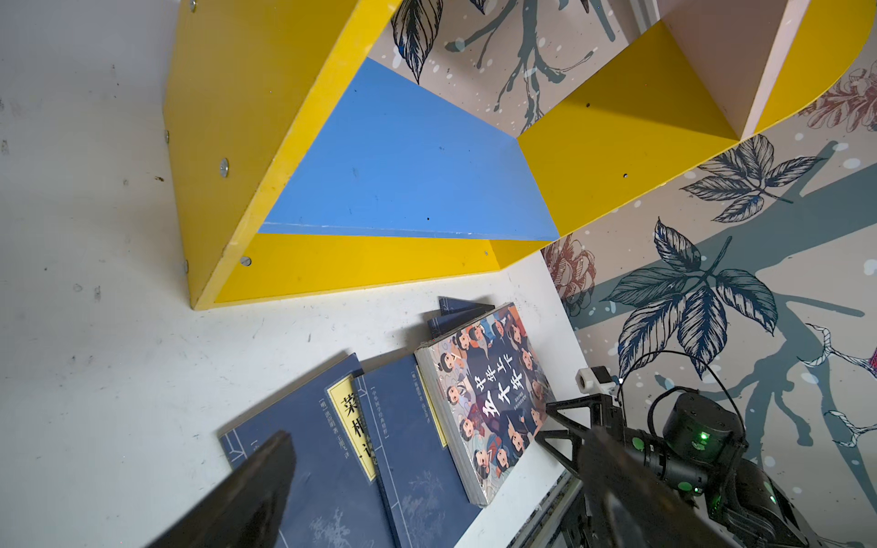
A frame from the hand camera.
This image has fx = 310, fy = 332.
<question>If the picture were flipped upside down, would the bottom navy book near (x=434, y=512) be above the yellow label near (x=342, y=392)?</question>
<answer>yes</answer>
<question>Suppose a haze effect is added that grows stronger toward the top of the picture; which of the bottom navy book near (x=434, y=512) or the yellow label near (x=342, y=392) looks hazier?</question>
<answer>the yellow label</answer>
<question>Which way, left or right, should a helper shove the yellow label near (x=342, y=392), as seen by the camera, so the gap between it and the gripper grows?</question>
<answer>left</answer>
